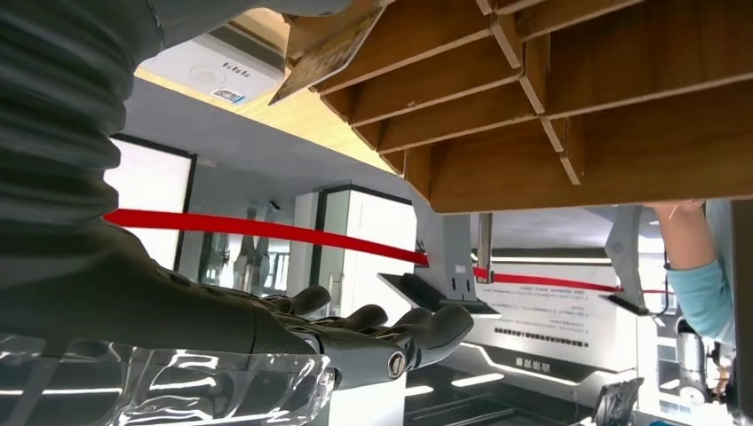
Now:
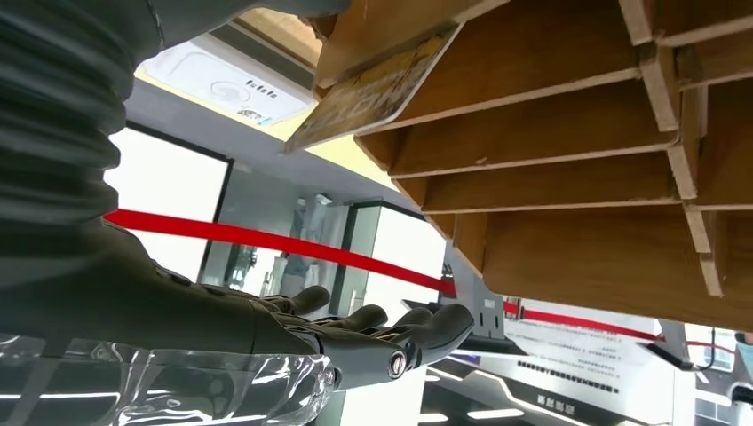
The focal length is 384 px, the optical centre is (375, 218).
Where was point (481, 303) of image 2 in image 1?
[453, 268]
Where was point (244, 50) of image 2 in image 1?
[219, 36]
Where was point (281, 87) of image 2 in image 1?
[253, 67]
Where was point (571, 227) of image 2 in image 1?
[489, 155]
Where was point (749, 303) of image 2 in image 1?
[594, 185]
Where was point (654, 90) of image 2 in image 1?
[502, 42]
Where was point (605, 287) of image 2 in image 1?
[512, 193]
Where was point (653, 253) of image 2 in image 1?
[541, 164]
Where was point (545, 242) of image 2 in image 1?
[472, 169]
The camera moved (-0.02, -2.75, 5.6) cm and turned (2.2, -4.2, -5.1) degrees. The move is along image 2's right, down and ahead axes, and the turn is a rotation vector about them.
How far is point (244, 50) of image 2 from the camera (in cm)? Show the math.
Same point in image 1: (219, 36)
Lens distortion: small
Without the rotation = (219, 36) rotated by (-2.2, 4.2, 5.1) degrees = (269, 47)
Shift in x = 269 - 244 = 25 px
Pixels from centre = 269 - 375 = -106 px
Depth = (focal length × move right - pixels from centre × move ahead) / shift = (384 × (-0.02) - (-106) × 5.6) / 25 = (-7.68 - (-593.6)) / 25 = 585.92 / 25 = 23.4 cm
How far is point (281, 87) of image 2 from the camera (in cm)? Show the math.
Same point in image 1: (253, 67)
Lens distortion: small
Without the rotation = (253, 67) rotated by (-2.2, 4.2, 5.1) degrees = (297, 78)
Shift in x = 297 - 281 = 16 px
Pixels from centre = 297 - 375 = -78 px
Depth = (focal length × move right - pixels from centre × move ahead) / shift = (384 × (-0.02) - (-78) × 5.6) / 16 = (-7.68 - (-436.8)) / 16 = 429.12 / 16 = 26.8 cm
